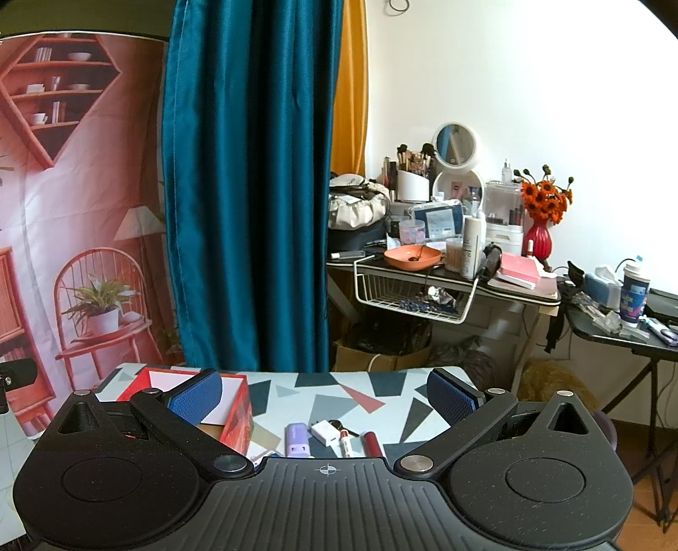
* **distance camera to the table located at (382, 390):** 741 millimetres.
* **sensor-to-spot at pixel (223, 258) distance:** 707 millimetres.
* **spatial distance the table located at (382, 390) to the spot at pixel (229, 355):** 414 millimetres.
